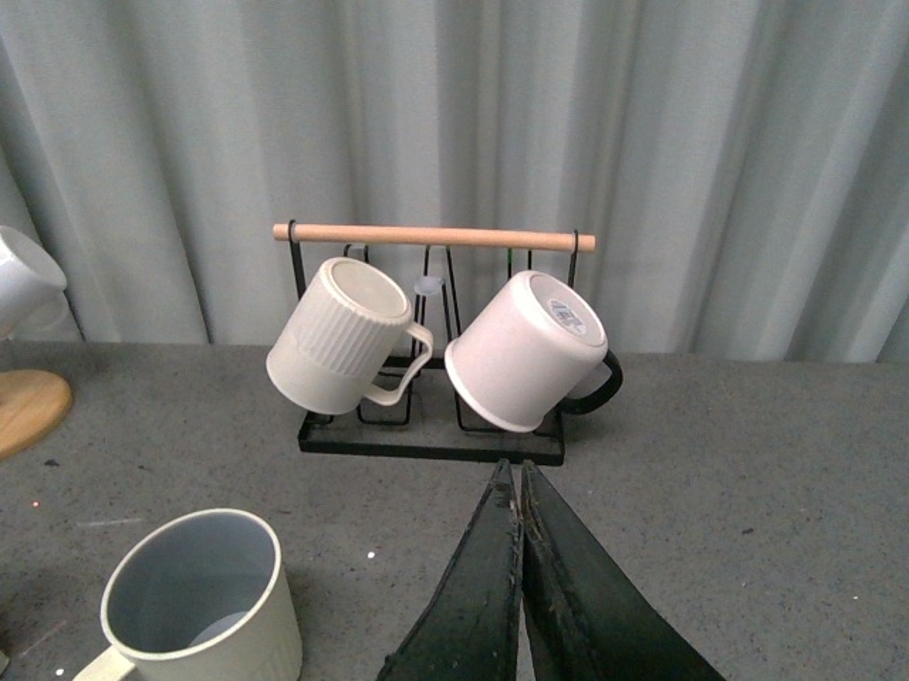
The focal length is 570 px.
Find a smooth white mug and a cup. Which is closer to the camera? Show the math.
Smooth white mug: at (537, 341), depth ~ 37.6 cm
Cup: at (196, 606), depth ~ 32.8 cm
Depths: 32.8 < 37.6
Answer: cup
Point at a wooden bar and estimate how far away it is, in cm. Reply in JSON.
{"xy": [304, 233], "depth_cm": 44.2}
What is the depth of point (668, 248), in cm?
56.8
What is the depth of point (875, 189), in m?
0.543
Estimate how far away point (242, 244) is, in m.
0.571
